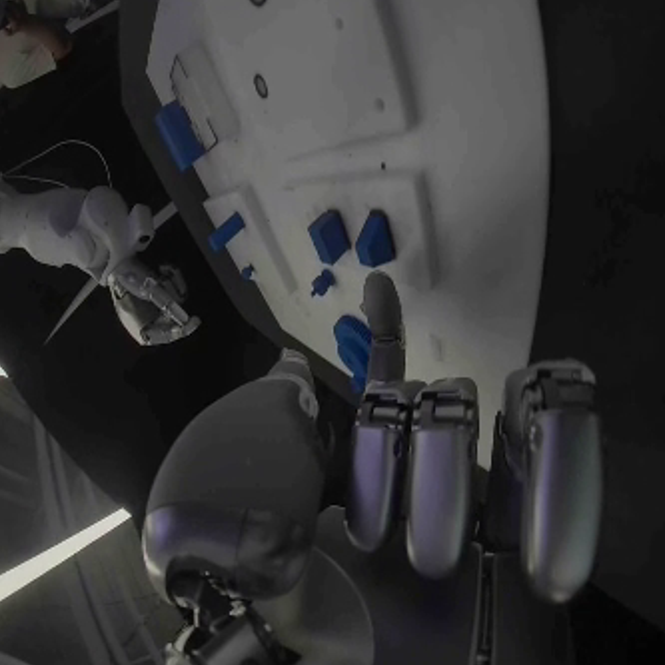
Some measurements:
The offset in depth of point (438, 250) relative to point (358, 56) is 4.1 centimetres.
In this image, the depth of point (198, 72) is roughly 16.4 centimetres.
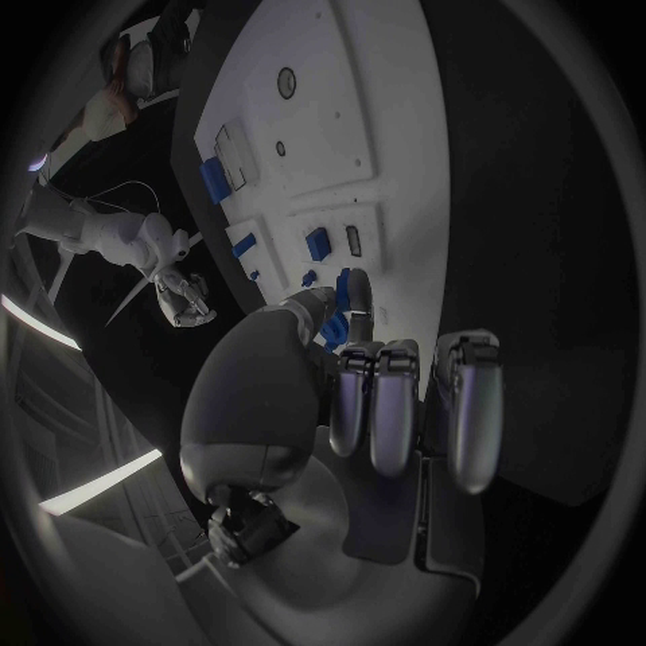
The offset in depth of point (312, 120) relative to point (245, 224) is -15.3 centimetres.
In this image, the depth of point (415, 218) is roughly 11.7 centimetres.
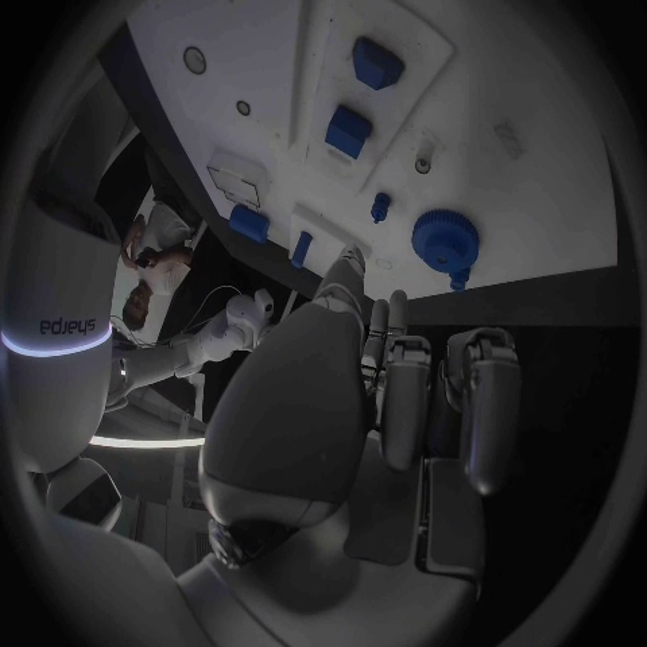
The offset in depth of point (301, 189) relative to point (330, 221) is -3.1 centimetres.
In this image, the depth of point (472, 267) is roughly 15.3 centimetres.
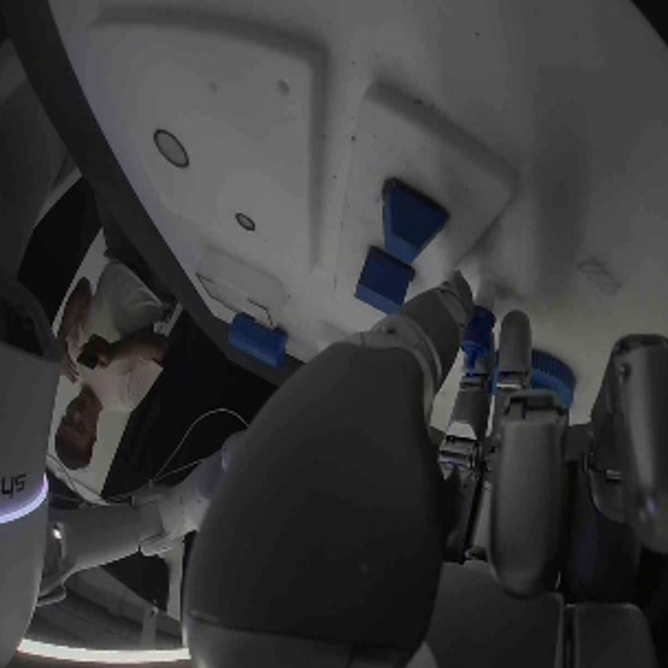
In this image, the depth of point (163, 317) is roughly 162.0 centimetres.
